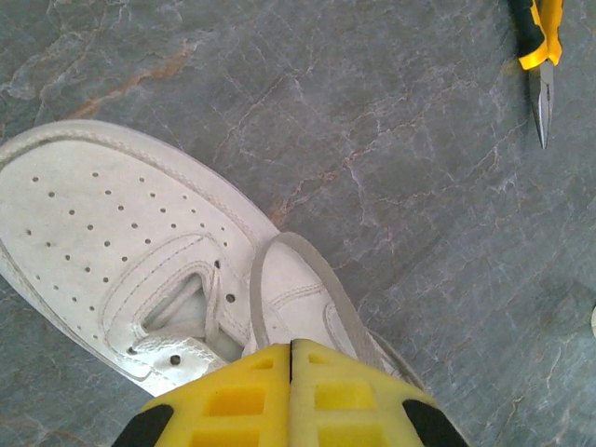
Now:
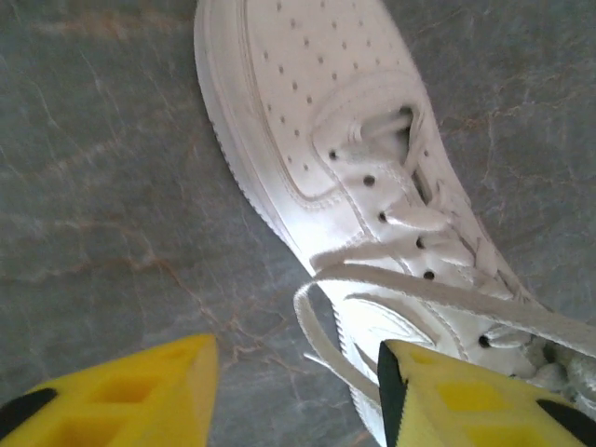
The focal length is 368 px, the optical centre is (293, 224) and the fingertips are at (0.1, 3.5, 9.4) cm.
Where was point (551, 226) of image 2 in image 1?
[447, 232]
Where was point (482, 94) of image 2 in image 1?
[333, 144]
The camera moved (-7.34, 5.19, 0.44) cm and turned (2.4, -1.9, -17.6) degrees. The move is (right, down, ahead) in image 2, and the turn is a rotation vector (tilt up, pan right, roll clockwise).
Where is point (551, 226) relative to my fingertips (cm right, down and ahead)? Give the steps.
Same point in image 1: (447, 232)
Lens distortion: small
With the camera's turn undone = (447, 232) rotated by (-2.4, 1.9, 17.6) degrees = (450, 296)
Disparity in x = 450 - 551 = -101 px
Pixels from centre = 450 - 293 = 157 px
Depth = (focal length * move right - pixels from centre * move ahead) / disparity = (368 * (-7.34) - 157 * 0.44) / (-101) = (-2701.12 - 69.08) / (-101) = -2770.2 / (-101) = 27.4 cm
Right of the camera ≈ 19.5 cm
Down from the camera ≈ 0.2 cm
Offset = (right, down, depth) - fingertips = (19.5, 0.2, 27.4) - (0.1, 3.5, 9.4) = (19.4, -3.3, 18.0) cm
Would closing now pinch that exact spot? no
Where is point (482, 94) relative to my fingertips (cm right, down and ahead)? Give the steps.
Same point in image 1: (333, 144)
Lens distortion: small
With the camera's turn undone = (333, 144) rotated by (-2.4, 1.9, 17.6) degrees = (365, 177)
Disparity in x = 365 - 482 = -117 px
Pixels from centre = 365 - 293 = 72 px
Depth = (focal length * move right - pixels from centre * move ahead) / disparity = (368 * (-7.34) - 72 * 0.44) / (-117) = (-2701.12 - 31.68) / (-117) = -2732.8 / (-117) = 23.4 cm
Right of the camera ≈ 12.2 cm
Down from the camera ≈ -8.3 cm
Offset = (right, down, depth) - fingertips = (12.2, -8.3, 23.4) - (0.1, 3.5, 9.4) = (12.1, -11.8, 14.0) cm
Would closing now pinch that exact spot? no
